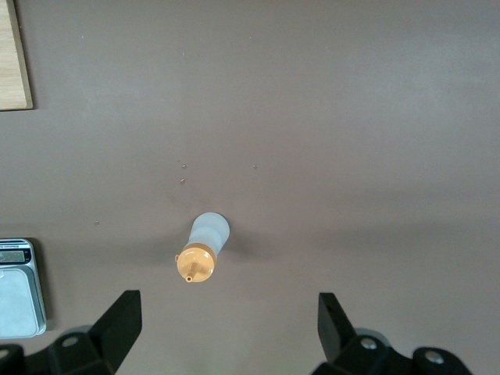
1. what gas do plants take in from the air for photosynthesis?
carbon dioxide
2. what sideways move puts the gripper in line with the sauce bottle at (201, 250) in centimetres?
left: 5.5 cm
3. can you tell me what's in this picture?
a pale bottle-like item with an orange cap is on a plain greyish-brown surface, with part of what looks like a small digital scale at the left, the corner of a light wooden board at the top left, and two black gripper fingers at the bottom.
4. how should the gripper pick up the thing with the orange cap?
close the fingers gently around its pale body, since it might be soft or have something inside.
